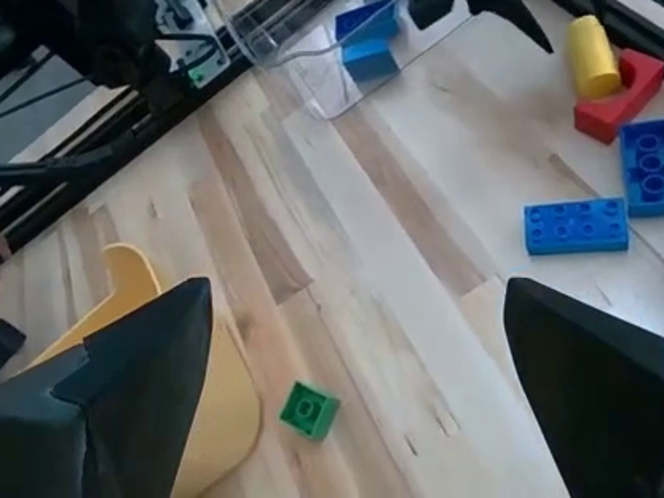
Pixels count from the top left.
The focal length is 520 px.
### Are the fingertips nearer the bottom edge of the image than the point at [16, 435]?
No.

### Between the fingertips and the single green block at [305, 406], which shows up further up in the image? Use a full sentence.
The fingertips are further up in the image.

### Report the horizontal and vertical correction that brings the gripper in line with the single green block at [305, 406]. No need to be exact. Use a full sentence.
The in-plane displacement between the gripper axis and the single green block at [305, 406] amounts to 0.01 metres to the left and 0.22 metres down.

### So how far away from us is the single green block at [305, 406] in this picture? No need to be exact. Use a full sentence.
Measured from the camera, the single green block at [305, 406] is 0.39 metres away.

